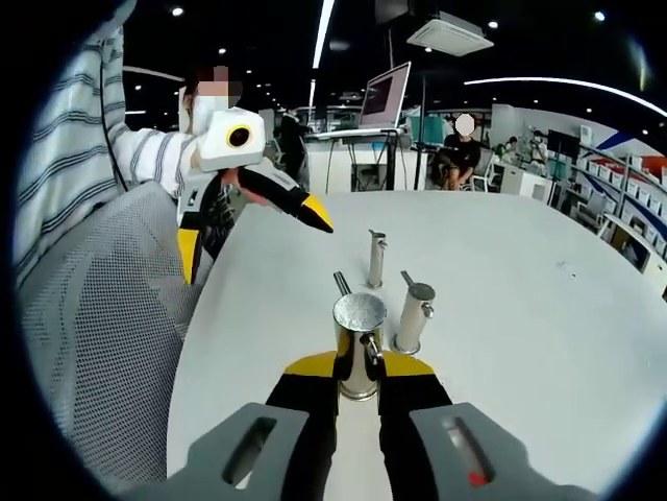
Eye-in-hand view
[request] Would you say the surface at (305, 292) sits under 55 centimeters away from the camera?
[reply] yes
